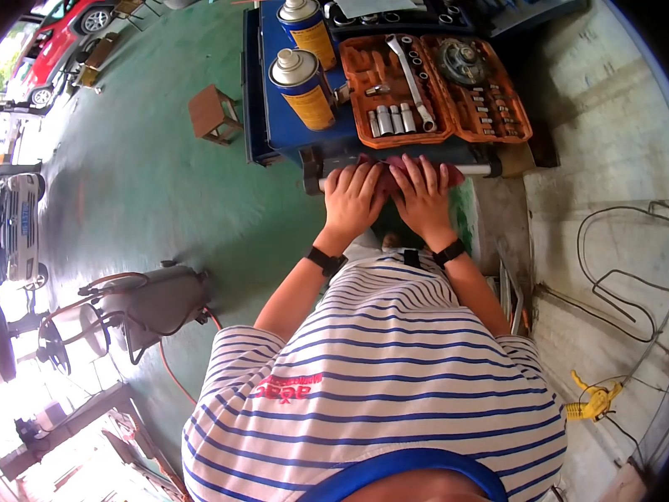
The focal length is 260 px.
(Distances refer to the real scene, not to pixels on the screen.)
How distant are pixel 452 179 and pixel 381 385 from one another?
13.89 inches

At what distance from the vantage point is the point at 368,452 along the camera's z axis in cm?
13.1

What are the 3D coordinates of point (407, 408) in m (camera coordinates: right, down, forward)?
(0.055, 0.113, 0.157)

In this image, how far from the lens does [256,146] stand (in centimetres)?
55.9

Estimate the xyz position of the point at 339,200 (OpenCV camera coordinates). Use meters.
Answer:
(0.009, -0.083, 0.415)

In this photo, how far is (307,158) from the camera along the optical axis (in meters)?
0.432

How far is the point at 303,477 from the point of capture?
0.116 m

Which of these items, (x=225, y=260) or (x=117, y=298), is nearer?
(x=117, y=298)

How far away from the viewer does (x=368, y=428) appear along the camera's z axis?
0.479 feet

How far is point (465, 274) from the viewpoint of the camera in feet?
1.257

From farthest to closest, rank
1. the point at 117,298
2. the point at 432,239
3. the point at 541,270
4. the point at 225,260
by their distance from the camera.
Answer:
1. the point at 225,260
2. the point at 117,298
3. the point at 541,270
4. the point at 432,239

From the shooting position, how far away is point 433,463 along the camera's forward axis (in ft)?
0.360

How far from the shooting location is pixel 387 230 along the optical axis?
125.6 centimetres

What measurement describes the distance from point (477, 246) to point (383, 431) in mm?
674

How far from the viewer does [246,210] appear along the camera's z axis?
1.405 meters

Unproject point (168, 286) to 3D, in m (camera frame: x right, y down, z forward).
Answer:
(-0.842, 0.170, 1.099)

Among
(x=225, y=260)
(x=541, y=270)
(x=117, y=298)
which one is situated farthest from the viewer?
(x=225, y=260)

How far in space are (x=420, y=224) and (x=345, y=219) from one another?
134 millimetres

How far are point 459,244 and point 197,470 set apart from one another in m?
0.478

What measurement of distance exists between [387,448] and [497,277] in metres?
0.646

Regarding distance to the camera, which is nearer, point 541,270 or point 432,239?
point 432,239

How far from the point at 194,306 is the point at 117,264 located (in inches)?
47.16
